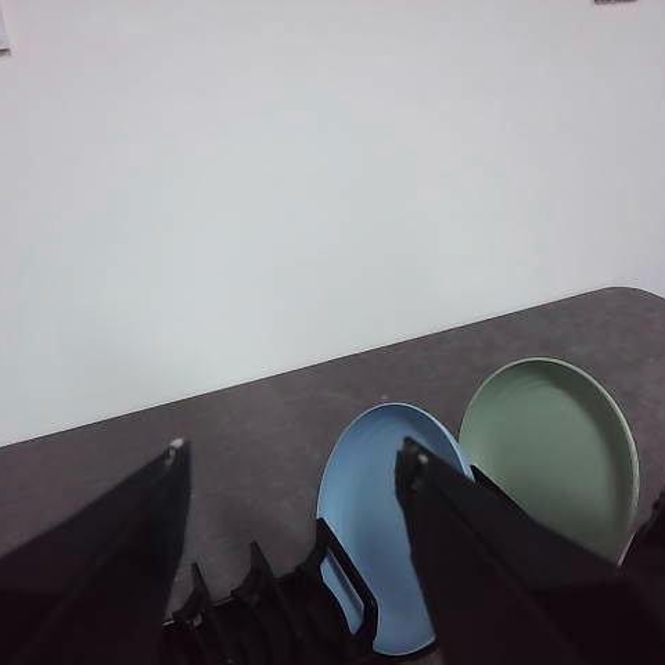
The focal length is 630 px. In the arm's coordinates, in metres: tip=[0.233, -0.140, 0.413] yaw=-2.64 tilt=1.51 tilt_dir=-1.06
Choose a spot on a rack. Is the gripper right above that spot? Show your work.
Rack: at (286, 610)
Going straight down, the gripper lands: below the image
Gap right in the image: about -0.021 m
Gap up in the image: about 0.260 m
Image right, in the arm's axes = (cos(yaw), sin(yaw)) = (cos(-2.64), sin(-2.64)) = (-0.877, -0.481)
Image up, in the arm's axes = (-sin(yaw), cos(yaw)) = (0.481, -0.877)
Move = gap right * image right + gap up * image up = -0.021 * (-0.877, -0.481) + 0.260 * (0.481, -0.877) = (0.143, -0.218) m
Goal = tip + move = (0.233, -0.140) + (0.143, -0.218) = (0.376, -0.358) m
Distance to move = sqrt(0.143^2 + (-0.218)^2) = 0.261 m
Lined up (within 0.02 m)? 0.261 >= 0.02, so no
